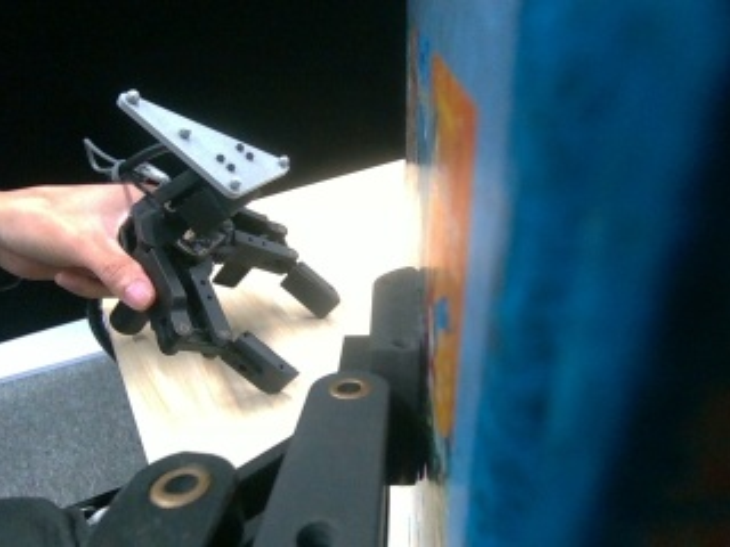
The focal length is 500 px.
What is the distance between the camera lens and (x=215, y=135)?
0.274 meters

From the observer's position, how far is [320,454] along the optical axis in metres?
0.065

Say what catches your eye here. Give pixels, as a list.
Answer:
- book (596,283)

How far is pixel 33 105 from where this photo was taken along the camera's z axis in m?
0.898

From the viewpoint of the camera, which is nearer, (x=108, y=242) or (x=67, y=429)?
(x=108, y=242)

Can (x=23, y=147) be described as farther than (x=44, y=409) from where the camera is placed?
No

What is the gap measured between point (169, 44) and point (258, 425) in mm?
924

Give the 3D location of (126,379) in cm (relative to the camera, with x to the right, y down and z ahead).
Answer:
(-15.5, 6.9, 33.1)

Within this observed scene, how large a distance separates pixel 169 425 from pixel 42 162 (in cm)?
86.6

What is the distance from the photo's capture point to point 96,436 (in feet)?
3.977

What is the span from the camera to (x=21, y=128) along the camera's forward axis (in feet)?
2.974

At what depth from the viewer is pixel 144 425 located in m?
0.293

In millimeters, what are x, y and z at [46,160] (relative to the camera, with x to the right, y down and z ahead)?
(-588, -209, 946)

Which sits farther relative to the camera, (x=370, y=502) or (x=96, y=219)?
(x=96, y=219)

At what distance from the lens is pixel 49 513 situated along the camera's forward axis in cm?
30.8

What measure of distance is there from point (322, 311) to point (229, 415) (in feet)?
0.333

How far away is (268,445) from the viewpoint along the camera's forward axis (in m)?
0.268

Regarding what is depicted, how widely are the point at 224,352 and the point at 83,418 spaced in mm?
1215
